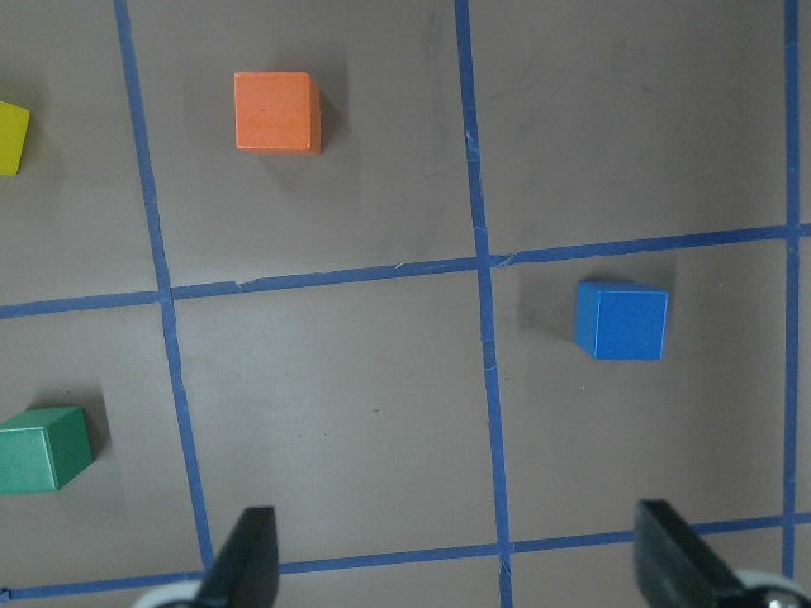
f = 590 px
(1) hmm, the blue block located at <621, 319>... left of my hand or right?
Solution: right
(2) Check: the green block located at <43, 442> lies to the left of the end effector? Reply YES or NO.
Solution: YES
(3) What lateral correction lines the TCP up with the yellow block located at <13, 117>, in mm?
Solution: left by 291mm
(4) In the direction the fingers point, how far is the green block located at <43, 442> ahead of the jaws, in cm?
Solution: approximately 25.2cm
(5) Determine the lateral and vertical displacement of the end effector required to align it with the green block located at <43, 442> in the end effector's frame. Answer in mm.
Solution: left by 273mm / down by 70mm
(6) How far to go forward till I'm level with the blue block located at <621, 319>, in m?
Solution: approximately 0.250m
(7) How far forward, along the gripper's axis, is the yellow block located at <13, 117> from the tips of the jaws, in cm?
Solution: approximately 27.1cm
